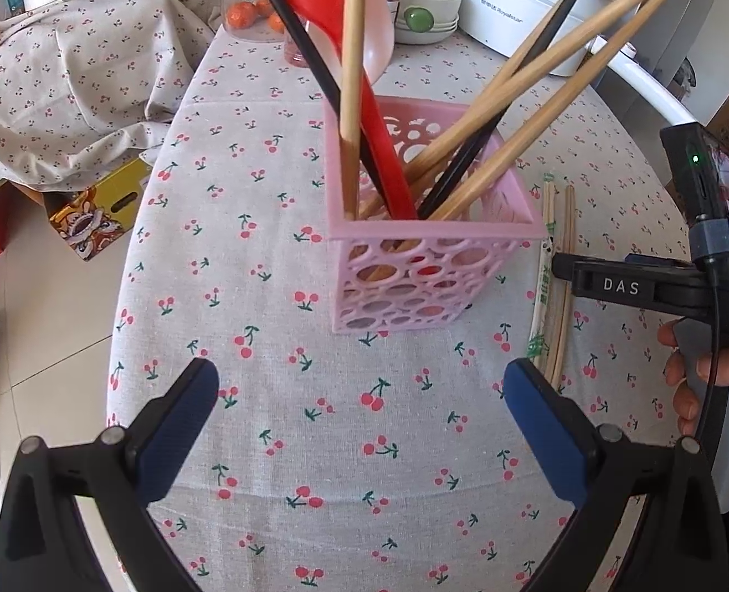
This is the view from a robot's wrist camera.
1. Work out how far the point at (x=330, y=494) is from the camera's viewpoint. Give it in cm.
Roughly 14.8 cm.
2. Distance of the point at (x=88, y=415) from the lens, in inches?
It's about 15.5 in away.
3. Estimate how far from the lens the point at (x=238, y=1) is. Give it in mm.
270 mm from the camera.
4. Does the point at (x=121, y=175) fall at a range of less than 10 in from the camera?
No
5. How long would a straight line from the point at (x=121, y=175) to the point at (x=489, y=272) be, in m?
That's roughly 0.570 m.
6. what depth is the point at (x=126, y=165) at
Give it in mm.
Maybe 427 mm.
